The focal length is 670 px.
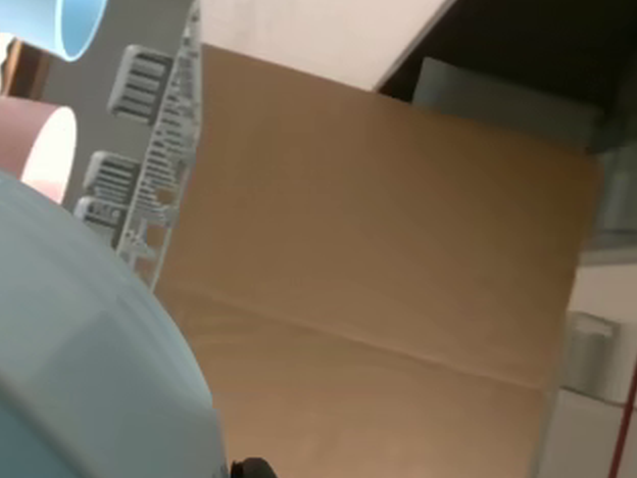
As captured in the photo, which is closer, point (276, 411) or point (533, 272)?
point (276, 411)

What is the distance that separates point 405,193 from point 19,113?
899 millimetres

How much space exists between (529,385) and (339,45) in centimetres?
63.1

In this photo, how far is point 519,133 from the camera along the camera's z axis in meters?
1.184

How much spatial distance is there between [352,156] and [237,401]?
1.469ft

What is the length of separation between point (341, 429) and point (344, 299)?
0.700 ft

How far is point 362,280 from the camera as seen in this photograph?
3.677 feet

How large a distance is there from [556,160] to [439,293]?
0.300 meters

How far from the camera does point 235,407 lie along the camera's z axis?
42.10 inches

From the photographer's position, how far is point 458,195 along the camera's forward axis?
115.9 centimetres

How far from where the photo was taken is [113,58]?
0.543m

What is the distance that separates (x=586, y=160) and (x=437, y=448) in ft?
1.780

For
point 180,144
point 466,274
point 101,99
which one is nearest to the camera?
point 101,99

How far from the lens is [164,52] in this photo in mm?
553

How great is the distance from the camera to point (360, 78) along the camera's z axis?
111.7 cm

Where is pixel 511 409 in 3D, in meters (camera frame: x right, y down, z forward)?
(0.312, 0.282, 1.145)

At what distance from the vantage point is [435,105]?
1163 mm

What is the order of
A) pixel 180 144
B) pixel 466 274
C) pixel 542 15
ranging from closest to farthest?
pixel 180 144 → pixel 542 15 → pixel 466 274

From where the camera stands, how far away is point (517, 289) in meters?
1.159

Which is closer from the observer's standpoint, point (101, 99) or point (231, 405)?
point (101, 99)

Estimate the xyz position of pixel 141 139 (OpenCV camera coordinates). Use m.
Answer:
(-0.149, -0.083, 0.544)

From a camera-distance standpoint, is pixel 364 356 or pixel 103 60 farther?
pixel 364 356

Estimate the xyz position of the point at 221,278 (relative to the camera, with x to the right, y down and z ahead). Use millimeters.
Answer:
(-161, 65, 1081)
